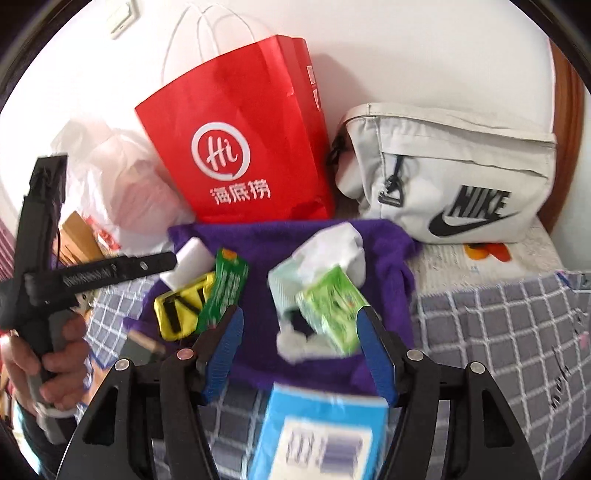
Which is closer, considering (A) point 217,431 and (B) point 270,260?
(A) point 217,431

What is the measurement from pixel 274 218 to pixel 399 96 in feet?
0.901

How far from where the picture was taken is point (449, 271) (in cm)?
24.5

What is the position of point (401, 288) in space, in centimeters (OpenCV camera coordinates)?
(10.4, 3.8, 21.7)

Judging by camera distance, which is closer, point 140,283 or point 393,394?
point 393,394

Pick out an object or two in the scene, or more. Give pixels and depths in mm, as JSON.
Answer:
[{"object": "blue-white box", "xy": [321, 435], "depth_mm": 121}, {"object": "white sponge block", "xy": [190, 264], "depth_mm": 302}, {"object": "grey Nike bag", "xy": [454, 177], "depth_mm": 207}, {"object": "purple towel", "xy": [258, 243], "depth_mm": 339}, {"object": "green-white tissue pack", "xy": [325, 295], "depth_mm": 207}, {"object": "red paper bag", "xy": [240, 140], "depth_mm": 243}]

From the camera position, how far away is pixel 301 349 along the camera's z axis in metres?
0.211

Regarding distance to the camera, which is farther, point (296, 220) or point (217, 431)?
point (296, 220)

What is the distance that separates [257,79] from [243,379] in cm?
30.2

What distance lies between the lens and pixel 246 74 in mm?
181

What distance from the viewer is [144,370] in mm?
63

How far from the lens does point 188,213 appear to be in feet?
1.255

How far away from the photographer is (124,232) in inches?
11.77

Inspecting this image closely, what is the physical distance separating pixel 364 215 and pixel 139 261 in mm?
274

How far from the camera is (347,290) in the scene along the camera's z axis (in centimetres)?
21.7

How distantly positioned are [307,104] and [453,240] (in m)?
0.254

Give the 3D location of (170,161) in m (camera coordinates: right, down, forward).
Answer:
(-0.195, -0.135, 0.282)

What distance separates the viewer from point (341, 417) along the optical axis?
5.03 inches
